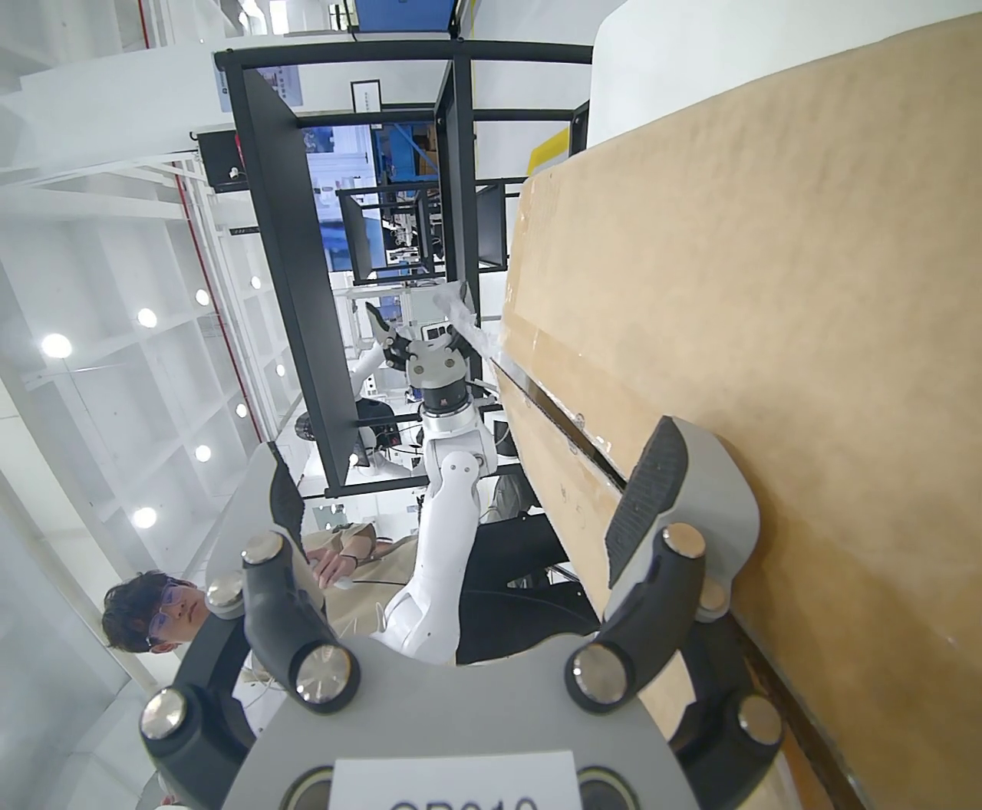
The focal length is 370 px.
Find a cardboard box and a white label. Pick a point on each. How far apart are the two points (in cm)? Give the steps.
Cardboard box: at (762, 265), depth ≈ 7.8 cm
White label: at (516, 780), depth ≈ 4.6 cm
Gap in the image plane ≈ 9.6 cm
Depth gap = 7.8 - 4.6 = 3.2 cm
Total distance = √(gap in the image plane² + depth gap²) = √(9.6² + 3.2²) = 10.1 cm
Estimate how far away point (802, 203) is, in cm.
6.8
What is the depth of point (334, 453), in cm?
73.1
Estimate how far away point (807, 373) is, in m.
0.069
